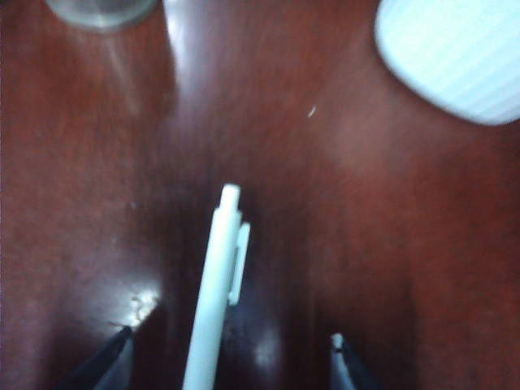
Question: Along the approach axis only, how far from the fingertips to the white pen at x=214, y=301? Give it in millimetres.
Answer: 20 mm

